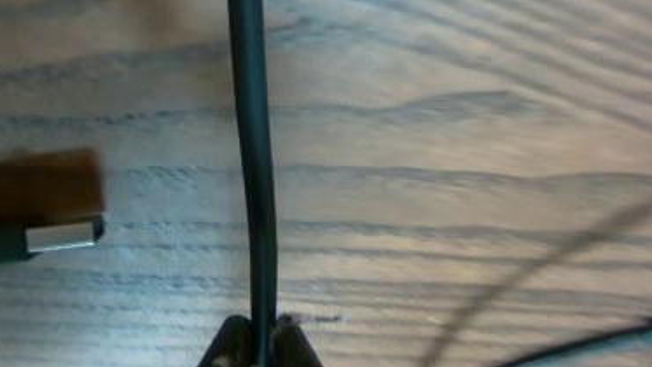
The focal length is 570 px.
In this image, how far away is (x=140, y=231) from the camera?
12.2cm

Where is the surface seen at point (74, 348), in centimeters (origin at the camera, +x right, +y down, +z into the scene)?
(-6.1, 4.0, 13.5)

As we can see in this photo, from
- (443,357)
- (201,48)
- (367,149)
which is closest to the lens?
(201,48)

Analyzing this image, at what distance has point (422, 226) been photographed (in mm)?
141

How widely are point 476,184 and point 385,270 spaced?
3.1 cm

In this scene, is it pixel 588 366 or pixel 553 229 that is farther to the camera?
pixel 588 366

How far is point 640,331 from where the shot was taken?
18.3 cm

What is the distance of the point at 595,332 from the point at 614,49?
0.296 ft

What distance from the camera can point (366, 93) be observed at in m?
0.118

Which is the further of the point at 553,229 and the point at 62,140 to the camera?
the point at 553,229

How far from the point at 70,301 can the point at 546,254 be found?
12.0 cm

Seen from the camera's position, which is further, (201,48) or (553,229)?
(553,229)

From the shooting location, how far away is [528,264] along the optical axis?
15.6cm

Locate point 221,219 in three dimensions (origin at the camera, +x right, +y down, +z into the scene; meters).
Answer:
(-0.024, 0.008, 0.126)

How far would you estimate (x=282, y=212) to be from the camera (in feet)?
0.423

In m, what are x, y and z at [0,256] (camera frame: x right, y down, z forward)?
(-0.066, 0.015, 0.110)

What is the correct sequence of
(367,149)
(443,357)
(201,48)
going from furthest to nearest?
(443,357), (367,149), (201,48)

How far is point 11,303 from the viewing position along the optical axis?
124 mm

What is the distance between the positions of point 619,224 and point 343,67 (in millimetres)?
91

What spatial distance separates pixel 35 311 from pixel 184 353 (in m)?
0.038

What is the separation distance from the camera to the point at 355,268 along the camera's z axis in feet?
0.467

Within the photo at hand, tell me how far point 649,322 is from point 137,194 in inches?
6.12

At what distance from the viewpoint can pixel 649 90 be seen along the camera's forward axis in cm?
13.6
